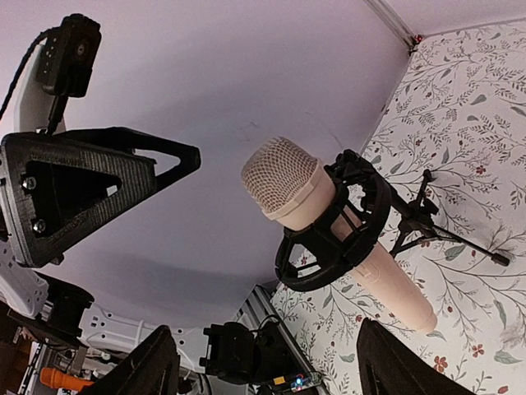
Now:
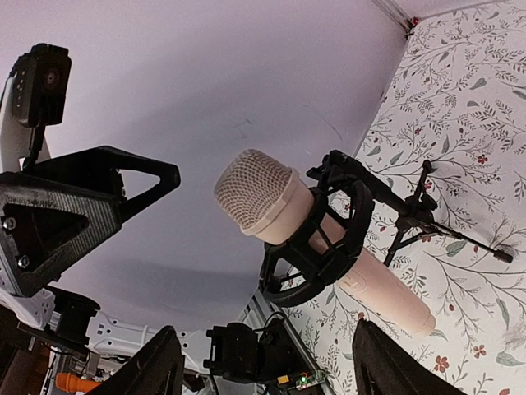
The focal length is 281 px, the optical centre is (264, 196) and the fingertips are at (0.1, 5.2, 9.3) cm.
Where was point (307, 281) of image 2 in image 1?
[328, 264]
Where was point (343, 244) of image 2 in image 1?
[367, 227]
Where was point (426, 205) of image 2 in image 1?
[428, 209]
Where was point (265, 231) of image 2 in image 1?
[291, 214]
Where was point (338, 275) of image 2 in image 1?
[360, 258]
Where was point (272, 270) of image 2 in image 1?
[288, 258]
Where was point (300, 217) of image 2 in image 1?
[324, 203]
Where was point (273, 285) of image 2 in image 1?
[291, 271]
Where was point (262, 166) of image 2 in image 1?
[292, 151]
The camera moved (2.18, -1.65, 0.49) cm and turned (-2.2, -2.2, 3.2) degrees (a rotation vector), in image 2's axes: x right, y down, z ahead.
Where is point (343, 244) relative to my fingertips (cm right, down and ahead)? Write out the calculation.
In image 1: (367, 227)
Lens distortion: too large to triangulate
Estimated depth ≈ 14.2 cm
Right of the camera ≈ 4.1 cm
Down from the camera ≈ 2.6 cm
Offset = (right, down, depth) − fingertips = (4.1, 2.6, 14.2) − (0.1, 5.2, 9.3) = (4.0, -2.6, 4.9) cm
Would closing now pinch that exact spot? no
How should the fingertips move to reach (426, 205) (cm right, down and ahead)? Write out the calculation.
In image 1: (428, 209)
Lens distortion: too large to triangulate
Estimated depth ≈ 27.0 cm
Right of the camera ≈ 17.5 cm
Down from the camera ≈ 1.0 cm
Offset = (right, down, depth) − fingertips = (17.5, 1.0, 27.0) − (0.1, 5.2, 9.3) = (17.4, -4.2, 17.7) cm
Would closing now pinch that exact spot? no
